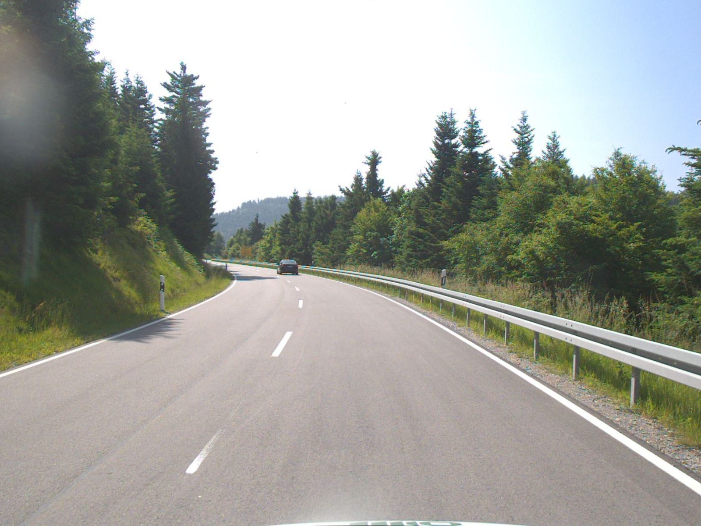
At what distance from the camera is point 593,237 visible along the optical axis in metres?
27.8

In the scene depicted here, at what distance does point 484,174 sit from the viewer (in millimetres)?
50960

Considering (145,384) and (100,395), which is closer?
(100,395)

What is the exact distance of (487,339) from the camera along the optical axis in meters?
14.4

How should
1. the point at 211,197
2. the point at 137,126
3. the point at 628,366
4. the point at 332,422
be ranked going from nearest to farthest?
the point at 332,422 < the point at 628,366 < the point at 137,126 < the point at 211,197

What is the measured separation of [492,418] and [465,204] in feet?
146

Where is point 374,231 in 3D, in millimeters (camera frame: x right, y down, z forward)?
(2507, -3036, 72107)

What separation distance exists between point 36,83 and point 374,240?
5068 cm

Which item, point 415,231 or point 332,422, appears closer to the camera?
point 332,422

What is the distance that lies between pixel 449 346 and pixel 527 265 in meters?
19.2

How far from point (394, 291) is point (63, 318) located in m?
18.2

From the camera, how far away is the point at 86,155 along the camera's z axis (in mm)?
22622

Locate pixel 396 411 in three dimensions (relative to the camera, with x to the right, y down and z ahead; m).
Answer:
(0.48, 1.46, 7.32)

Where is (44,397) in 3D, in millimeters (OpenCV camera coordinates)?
(-3467, 1457, 8132)

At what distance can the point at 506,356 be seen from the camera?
11.9 metres

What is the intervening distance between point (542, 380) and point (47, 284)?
46.9 ft

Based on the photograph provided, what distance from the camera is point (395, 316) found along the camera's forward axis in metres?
20.2

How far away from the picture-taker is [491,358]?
37.4ft

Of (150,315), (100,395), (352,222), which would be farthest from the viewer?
(352,222)

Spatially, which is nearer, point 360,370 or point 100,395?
point 100,395

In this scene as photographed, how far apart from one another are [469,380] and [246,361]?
350 centimetres

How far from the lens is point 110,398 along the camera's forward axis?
26.4 ft

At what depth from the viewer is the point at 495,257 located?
33.5m
